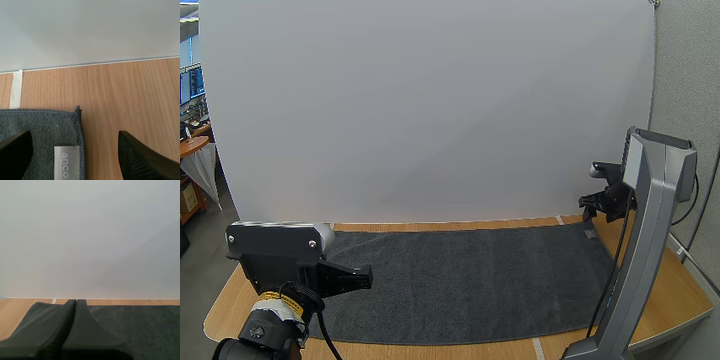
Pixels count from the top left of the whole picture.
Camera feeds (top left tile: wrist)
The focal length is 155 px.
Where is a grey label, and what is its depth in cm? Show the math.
Pixel: (67, 164)
Edges: (54, 164), (80, 164)
Size in the image = 80 - 54 = 26 px
Real size ≈ 2.4 cm
Depth = focal length × real size / size in the image = 155 × 2.4 / 26 = 14.3 cm
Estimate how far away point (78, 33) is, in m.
0.120
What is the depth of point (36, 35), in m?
0.118
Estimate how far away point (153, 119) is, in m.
0.147
